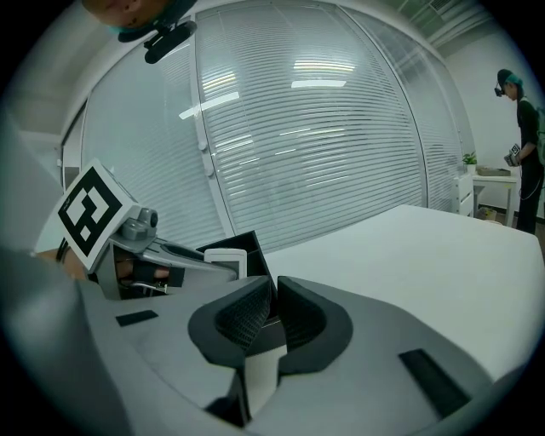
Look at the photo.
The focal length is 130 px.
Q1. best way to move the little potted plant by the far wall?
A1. Grip the pot, keep it upright.

Q2. Tell me the distance from the camera to the spot at pixel (207, 123). (Unit: m) Just the number.
A2. 0.39

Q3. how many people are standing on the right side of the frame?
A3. One person is standing there.

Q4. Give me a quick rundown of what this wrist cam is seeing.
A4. Fisheye indoor view with gray gripper parts and black ribbed fingertips in front, next to a mostly bare white tabletop. A black-and-white square marker on a device and a dark open container sit to the left, with glass panels and closed blinds behind. Someone in dark clothes with a headset on their head stands at the far right.

Q5. Say the depth of the spot at pixel (278, 140). (Unit: m) Just the number.
A5. 0.41

Q6. Which one is less deep in the scene, the point seen at (226, 260) or the spot at pixel (211, 164)?
A6. point seen at (226, 260)

